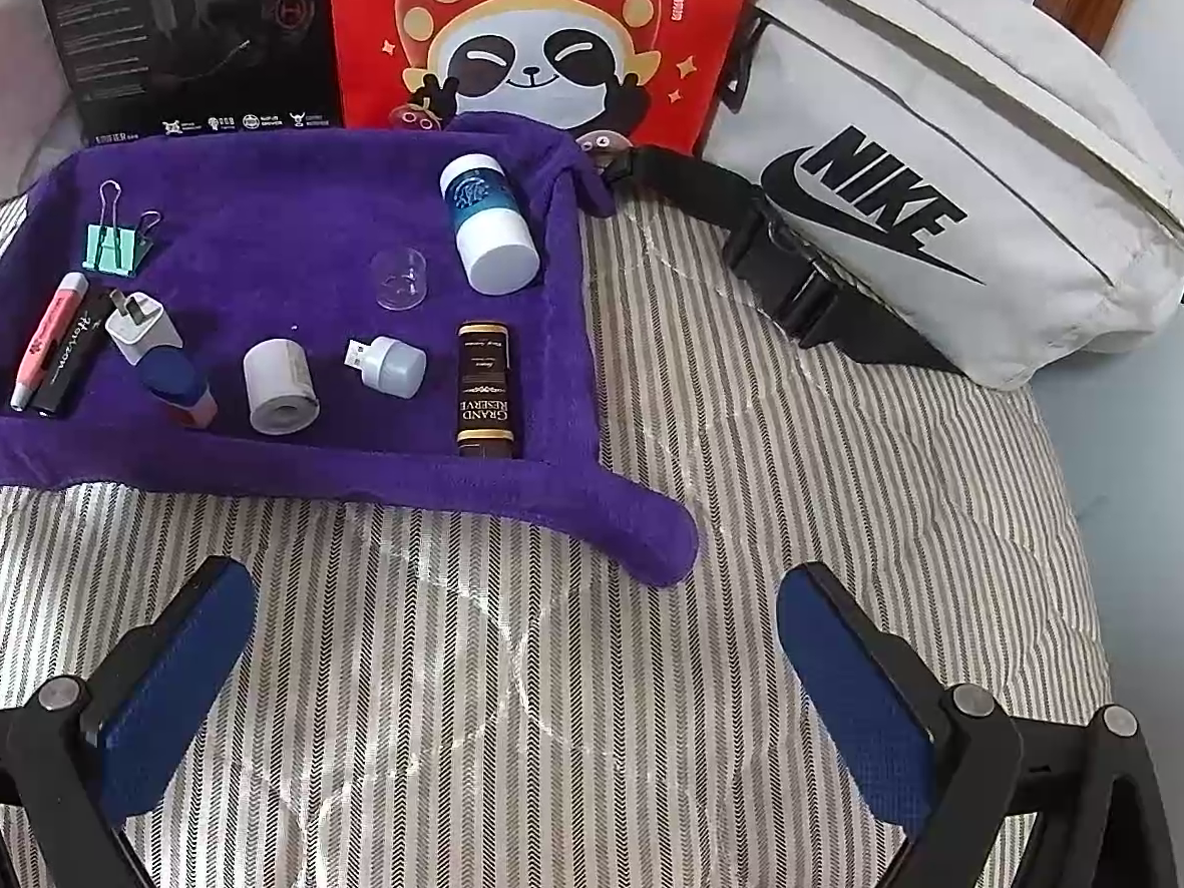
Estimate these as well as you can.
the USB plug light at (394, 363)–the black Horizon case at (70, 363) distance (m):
0.18
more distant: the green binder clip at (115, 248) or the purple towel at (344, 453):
green binder clip
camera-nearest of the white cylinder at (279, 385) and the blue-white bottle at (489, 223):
white cylinder
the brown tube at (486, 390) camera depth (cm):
26
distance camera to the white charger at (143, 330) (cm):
25
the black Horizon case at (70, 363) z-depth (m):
0.25
